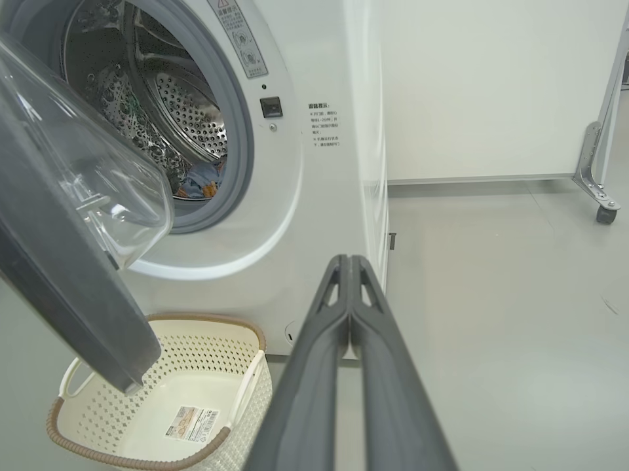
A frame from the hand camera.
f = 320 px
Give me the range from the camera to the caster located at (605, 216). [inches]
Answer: 30.5 inches
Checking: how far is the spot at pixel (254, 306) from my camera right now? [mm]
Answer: 516 millimetres
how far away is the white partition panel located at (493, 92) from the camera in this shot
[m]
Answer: 0.797 metres
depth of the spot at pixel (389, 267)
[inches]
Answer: 30.8 inches
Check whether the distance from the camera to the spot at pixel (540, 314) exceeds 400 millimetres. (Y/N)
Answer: Y
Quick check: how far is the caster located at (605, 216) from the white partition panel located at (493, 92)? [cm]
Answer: 43.2 centimetres
